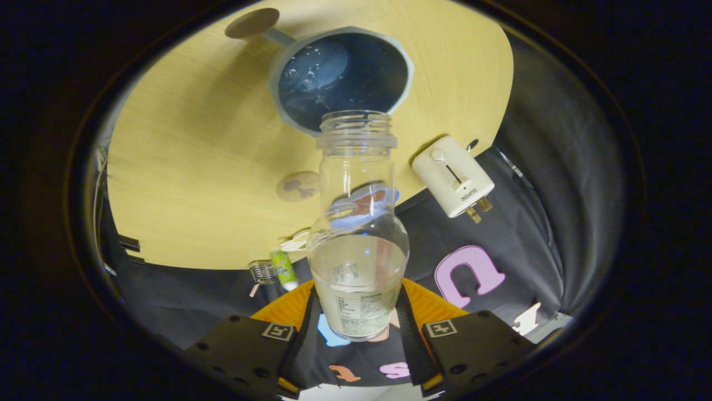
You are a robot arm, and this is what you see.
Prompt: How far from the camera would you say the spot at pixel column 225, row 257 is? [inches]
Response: 18.3 in

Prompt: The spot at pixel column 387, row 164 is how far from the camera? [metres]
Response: 0.088 m

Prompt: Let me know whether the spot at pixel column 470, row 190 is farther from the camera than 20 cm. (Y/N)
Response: Y

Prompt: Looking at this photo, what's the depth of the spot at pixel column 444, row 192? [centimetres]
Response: 35.2 cm

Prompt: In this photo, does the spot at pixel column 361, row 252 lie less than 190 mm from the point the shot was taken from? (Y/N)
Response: Y

